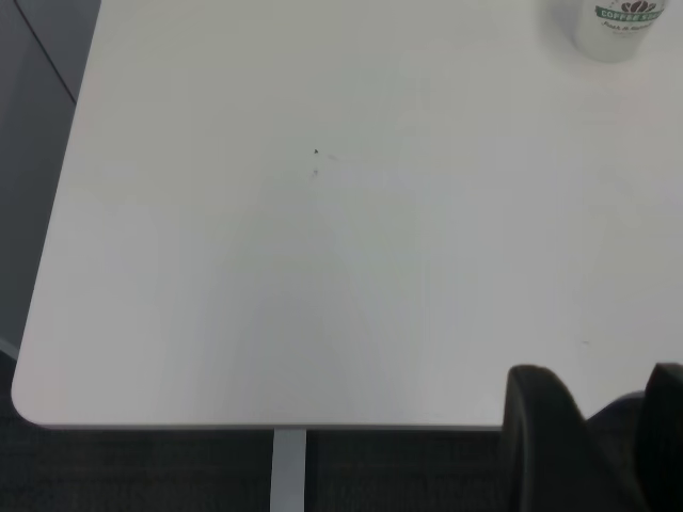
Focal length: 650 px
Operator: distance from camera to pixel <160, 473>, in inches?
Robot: 50.0 inches
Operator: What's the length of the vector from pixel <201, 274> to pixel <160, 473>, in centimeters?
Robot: 88.8 centimeters
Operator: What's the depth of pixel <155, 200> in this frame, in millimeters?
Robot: 544 millimeters
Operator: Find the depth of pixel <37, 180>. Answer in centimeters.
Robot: 93.5 centimeters
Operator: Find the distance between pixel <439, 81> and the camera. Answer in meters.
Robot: 0.591 meters
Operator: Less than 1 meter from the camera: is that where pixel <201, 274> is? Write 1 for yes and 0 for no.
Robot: 1
